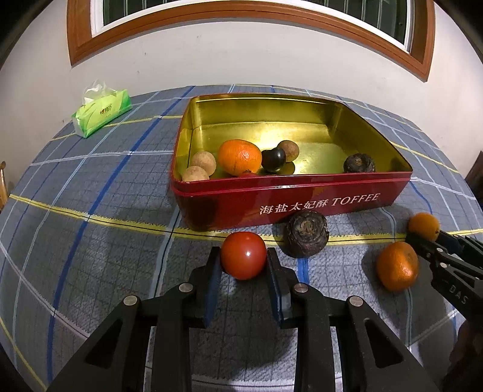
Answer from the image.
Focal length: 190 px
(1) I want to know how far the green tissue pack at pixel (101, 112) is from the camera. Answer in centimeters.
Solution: about 26.8cm
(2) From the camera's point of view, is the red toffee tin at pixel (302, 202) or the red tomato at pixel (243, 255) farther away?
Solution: the red toffee tin
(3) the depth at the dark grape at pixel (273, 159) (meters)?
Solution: about 0.176m
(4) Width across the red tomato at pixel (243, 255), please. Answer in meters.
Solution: about 0.028m
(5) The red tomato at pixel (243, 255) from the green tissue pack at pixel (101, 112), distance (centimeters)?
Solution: about 40.2cm
